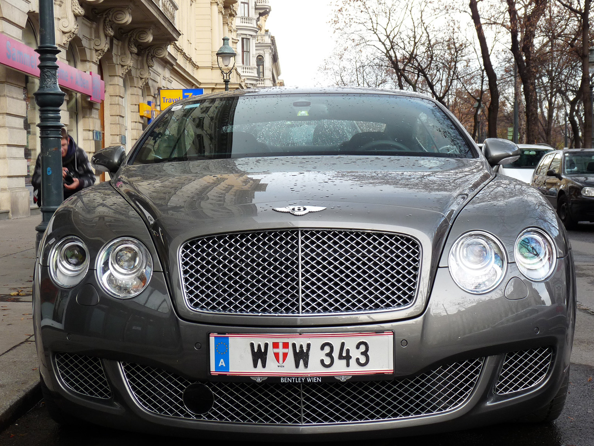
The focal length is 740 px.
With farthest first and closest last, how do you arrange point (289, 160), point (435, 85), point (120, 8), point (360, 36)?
point (435, 85) → point (360, 36) → point (120, 8) → point (289, 160)

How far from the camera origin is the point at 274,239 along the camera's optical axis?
99.7 inches

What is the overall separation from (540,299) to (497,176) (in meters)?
1.05

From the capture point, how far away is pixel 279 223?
8.30 feet

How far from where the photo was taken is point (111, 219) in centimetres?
279

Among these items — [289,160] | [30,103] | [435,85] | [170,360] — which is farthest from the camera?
[435,85]

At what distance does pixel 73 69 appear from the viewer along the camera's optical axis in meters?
17.9

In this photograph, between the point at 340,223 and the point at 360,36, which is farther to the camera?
the point at 360,36

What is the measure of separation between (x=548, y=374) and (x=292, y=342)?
0.96m

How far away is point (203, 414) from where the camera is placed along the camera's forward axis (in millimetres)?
2526

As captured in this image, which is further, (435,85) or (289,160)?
(435,85)

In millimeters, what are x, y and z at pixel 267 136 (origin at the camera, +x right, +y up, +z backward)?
(-161, 463, -3990)

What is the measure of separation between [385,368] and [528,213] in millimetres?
837

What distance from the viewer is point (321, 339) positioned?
2423 millimetres

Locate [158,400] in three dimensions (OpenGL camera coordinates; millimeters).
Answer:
(-482, -616, -2581)

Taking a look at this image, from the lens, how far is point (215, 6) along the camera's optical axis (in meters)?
45.9

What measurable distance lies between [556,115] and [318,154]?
223 feet

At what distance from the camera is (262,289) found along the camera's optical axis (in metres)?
2.49

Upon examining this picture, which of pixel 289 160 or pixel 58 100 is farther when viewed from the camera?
pixel 58 100

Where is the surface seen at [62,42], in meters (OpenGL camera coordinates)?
(-5.46, 4.20, -17.36)

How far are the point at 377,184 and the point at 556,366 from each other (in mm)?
941

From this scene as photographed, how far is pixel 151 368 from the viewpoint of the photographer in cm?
257

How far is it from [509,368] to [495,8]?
82.6ft
